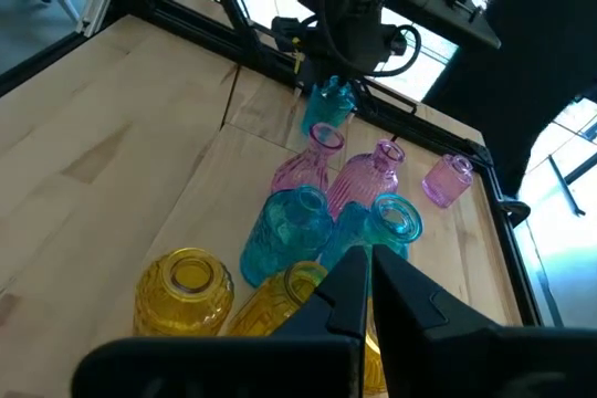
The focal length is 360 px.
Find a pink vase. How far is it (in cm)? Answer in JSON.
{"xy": [303, 170], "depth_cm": 36.0}
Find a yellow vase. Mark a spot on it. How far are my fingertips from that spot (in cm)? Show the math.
Where the fingertips would meet: pixel (368, 262), depth ≈ 10.9 cm
Yellow vase: pixel (186, 286), depth ≈ 21.5 cm
Ahead = object depth − fingertip depth = 21.5 − 10.9 = 10.6 cm
Right of the fingertips ≈ -9.9 cm
Down from the fingertips ≈ 3.3 cm
Total distance = √(ahead² + right² + down²) = √(10.6² + (-9.9)² + 3.3²) = 14.9 cm
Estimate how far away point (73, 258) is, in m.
0.324
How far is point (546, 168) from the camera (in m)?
3.259
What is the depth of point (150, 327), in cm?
21.8
